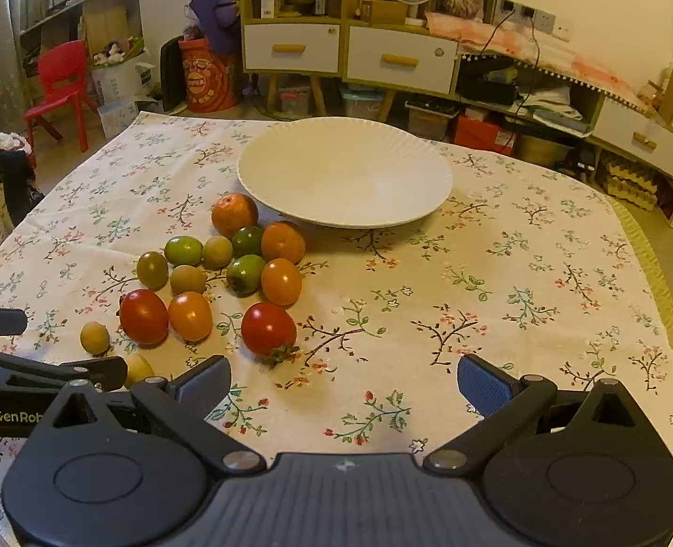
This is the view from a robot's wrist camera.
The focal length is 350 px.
Q: Compute the depth of the point at (440, 59) in camera coordinates.
A) 182 millimetres
B) 318 millimetres
C) 963 millimetres
D) 553 millimetres
A: C
Q: From the camera's point of view, is the point at (531, 255) more than 490 millimetres away?
A) Yes
B) No
A: B
Q: quick check: the point at (503, 135) or the point at (254, 113) closer to cam?
A) the point at (503, 135)
B) the point at (254, 113)
A: A
Q: Less than 880 millimetres between the lens and the point at (235, 142)?
A) Yes
B) No
A: A
Q: does the point at (234, 31) exceed 600 millimetres in distance from the camera
A) Yes
B) No
A: A
Q: Roughly how far is the point at (234, 31) from the point at (254, 113) in the actual scene?
A) 211 millimetres
B) 370 millimetres
A: B
Q: Give me the range from the camera to the point at (307, 67).
A) 373 millimetres
B) 536 millimetres
C) 769 millimetres
D) 1105 millimetres
A: D
